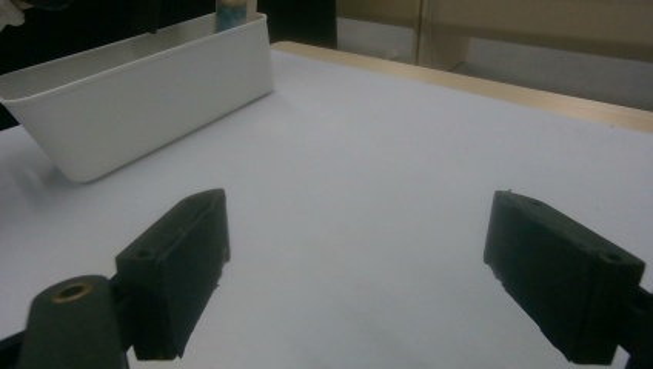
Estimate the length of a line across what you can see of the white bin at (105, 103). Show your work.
Real span ≈ 25.4 cm
Opposite edges: (30, 132), (269, 62)
Span in pixels = √((269 - 30)² + (132 - 62)²) = 249 px
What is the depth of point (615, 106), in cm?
39.4
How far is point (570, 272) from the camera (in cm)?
6.9
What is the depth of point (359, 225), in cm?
25.9
